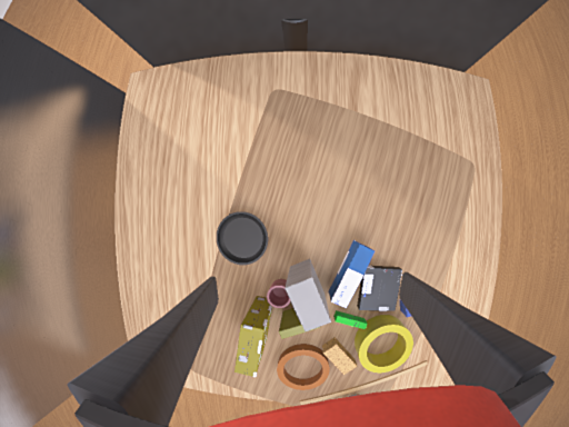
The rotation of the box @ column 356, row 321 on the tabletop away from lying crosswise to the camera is 18 deg.
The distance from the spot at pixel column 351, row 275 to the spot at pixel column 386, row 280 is 3.1 inches.
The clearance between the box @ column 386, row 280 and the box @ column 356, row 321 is 0.7 inches.
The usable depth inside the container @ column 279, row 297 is 1.7 inches.
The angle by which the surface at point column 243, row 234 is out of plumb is 90 deg.
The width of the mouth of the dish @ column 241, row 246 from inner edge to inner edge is 3.4 inches.
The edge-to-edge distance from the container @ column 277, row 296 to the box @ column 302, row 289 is 0.4 inches.
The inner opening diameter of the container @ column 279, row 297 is 1.3 inches.
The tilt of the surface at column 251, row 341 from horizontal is 0 deg.
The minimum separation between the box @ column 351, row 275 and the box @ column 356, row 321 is 1.1 inches.
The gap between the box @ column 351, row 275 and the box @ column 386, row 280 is 0.3 inches.
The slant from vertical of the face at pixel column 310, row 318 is 90 deg.
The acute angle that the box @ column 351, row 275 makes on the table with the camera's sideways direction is 66 deg.
